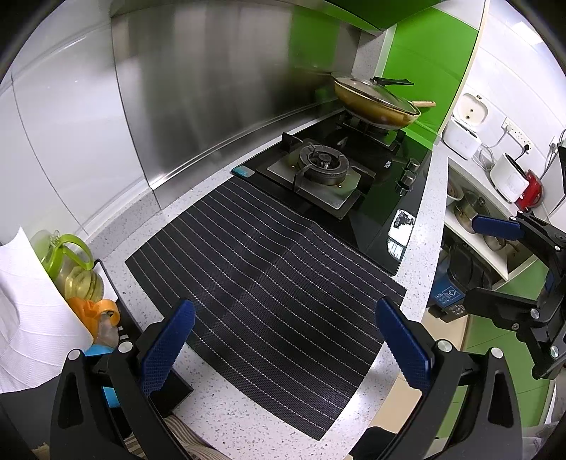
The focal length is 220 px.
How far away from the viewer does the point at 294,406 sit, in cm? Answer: roughly 23.6 cm
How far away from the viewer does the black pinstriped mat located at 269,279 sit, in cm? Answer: roughly 34.3 cm
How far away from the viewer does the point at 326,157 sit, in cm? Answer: roughly 47.8 cm
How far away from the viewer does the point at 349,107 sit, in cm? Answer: roughly 59.4 cm
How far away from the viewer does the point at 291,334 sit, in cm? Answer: roughly 29.8 cm
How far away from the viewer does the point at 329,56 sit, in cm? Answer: roughly 53.5 cm
